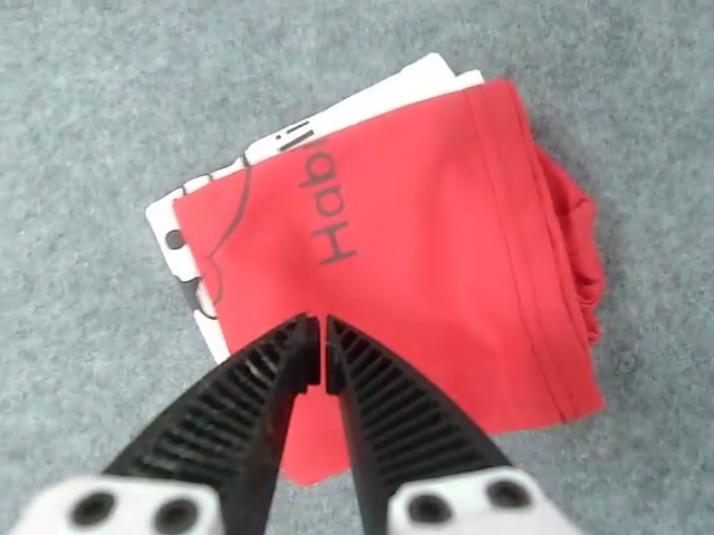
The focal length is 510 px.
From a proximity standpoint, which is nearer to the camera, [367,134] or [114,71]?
[367,134]

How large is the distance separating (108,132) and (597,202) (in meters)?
0.25

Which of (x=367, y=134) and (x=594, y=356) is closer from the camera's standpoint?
(x=367, y=134)

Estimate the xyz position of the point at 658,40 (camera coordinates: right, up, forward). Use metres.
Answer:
(0.145, 0.104, 0.239)

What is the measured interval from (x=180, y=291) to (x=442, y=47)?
0.18 m

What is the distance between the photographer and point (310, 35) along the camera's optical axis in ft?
0.83

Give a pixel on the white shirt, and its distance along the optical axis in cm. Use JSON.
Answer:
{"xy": [171, 221], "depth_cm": 24.6}

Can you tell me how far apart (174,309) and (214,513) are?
206 mm

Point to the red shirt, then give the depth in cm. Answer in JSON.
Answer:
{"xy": [413, 280], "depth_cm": 21.7}

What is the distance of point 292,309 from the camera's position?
219mm

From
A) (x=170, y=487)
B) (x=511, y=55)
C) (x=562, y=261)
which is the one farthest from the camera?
(x=511, y=55)

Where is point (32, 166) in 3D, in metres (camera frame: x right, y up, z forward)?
(-0.168, 0.050, 0.268)

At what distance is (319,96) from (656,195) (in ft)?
0.56

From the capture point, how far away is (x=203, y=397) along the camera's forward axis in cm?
10.0

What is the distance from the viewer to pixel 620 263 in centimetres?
24.6

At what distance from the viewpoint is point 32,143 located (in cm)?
26.8

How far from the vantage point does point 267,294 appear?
0.720ft

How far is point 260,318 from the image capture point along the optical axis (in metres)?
0.22

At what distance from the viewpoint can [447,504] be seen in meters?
0.07
